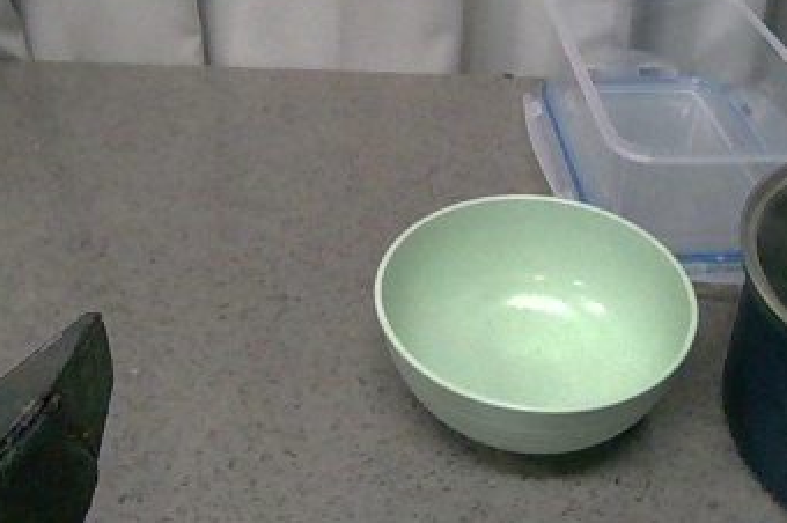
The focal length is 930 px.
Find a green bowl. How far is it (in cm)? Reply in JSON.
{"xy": [538, 315], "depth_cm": 45.0}
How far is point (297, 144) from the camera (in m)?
0.61
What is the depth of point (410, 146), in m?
0.61
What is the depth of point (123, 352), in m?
0.45
